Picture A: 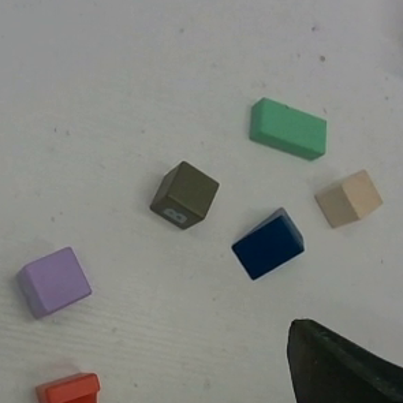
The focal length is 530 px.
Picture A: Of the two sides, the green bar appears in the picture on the right.
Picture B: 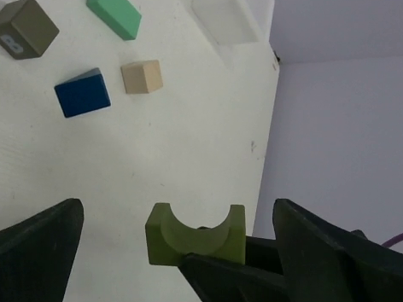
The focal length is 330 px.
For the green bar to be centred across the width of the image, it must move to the right.
